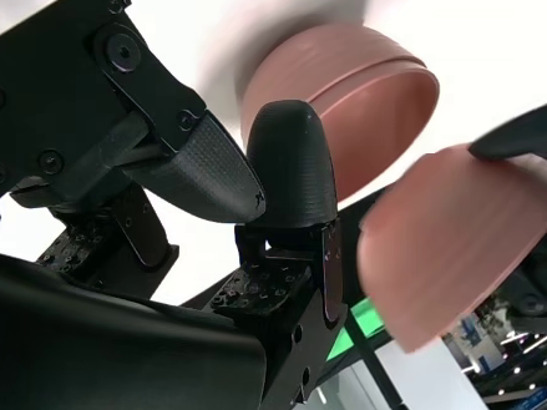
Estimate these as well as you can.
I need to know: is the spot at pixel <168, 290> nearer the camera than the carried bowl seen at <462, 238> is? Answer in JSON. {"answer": false}
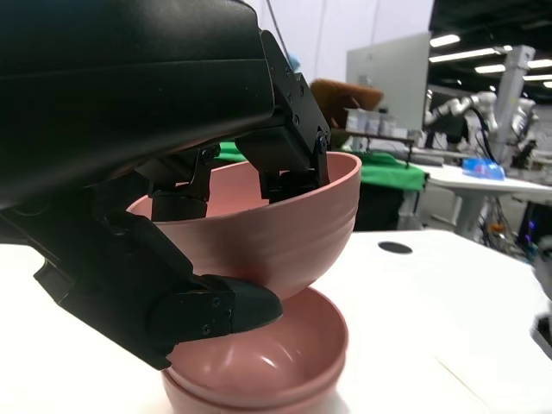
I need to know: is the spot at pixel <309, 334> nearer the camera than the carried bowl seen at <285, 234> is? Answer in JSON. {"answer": false}
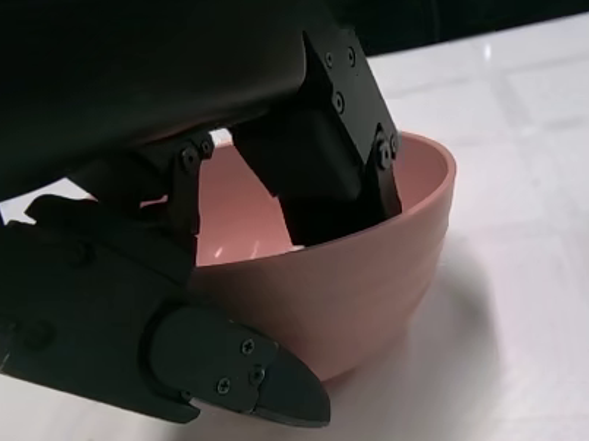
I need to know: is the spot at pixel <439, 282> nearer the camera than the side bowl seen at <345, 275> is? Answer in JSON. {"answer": false}
